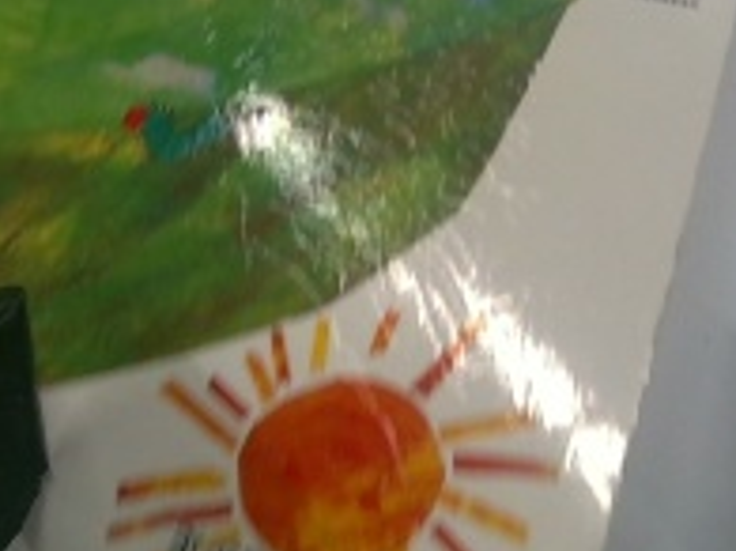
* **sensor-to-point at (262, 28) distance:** 135 mm
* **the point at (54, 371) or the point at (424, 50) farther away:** the point at (424, 50)
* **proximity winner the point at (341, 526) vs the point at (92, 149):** the point at (341, 526)
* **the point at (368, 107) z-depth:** 127 mm
